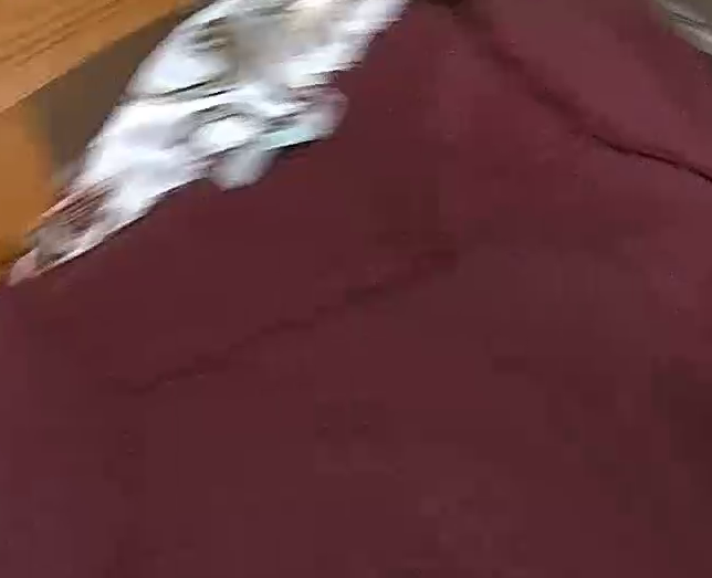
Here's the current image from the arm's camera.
Operator: Please report the distance between the lens and the surface at (x=325, y=42). A rough figure will do. Answer in a sentence.
Robot: The depth at the surface at (x=325, y=42) is 35 cm.
Operator: I'm wondering how far the surface at (x=46, y=450) is from the surface at (x=579, y=142). A rough figure will do. Answer in a sentence.
Robot: Taking depth into account, the surface at (x=579, y=142) and the surface at (x=46, y=450) are 23 cm apart.
Operator: So how far is the surface at (x=289, y=533) from the surface at (x=469, y=111)? A rough figure will do. Answer in a sentence.
Robot: The surface at (x=469, y=111) lies at a distance from the surface at (x=289, y=533) of about 18 cm.
Operator: I need to know if the surface at (x=567, y=221) is closer than 50 cm to the camera.
Robot: yes
Operator: For the log: distance between the surface at (x=567, y=221) and the surface at (x=325, y=42)? A rough figure will do. Answer in a sentence.
Robot: The direct distance between the surface at (x=567, y=221) and the surface at (x=325, y=42) works out to 13 cm.
